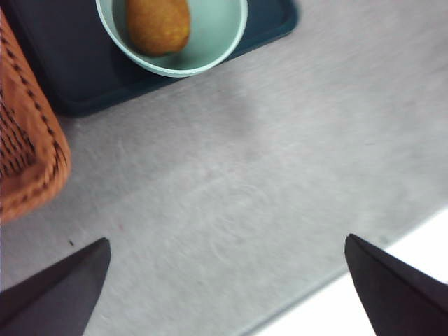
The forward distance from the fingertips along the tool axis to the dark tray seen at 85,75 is 19.7 centimeters.
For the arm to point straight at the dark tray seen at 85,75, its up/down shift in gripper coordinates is 4.9 centimeters up.
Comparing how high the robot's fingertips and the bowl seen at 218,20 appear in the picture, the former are lower.
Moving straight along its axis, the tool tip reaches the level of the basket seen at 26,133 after 15.3 centimeters.
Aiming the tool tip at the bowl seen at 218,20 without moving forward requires 1.1 centimeters left and 9.6 centimeters up.
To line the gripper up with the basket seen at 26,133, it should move 16.9 centimeters left and 0.5 centimeters up.
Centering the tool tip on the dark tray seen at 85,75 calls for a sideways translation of 13.2 centimeters left.
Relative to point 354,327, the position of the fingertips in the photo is higher.
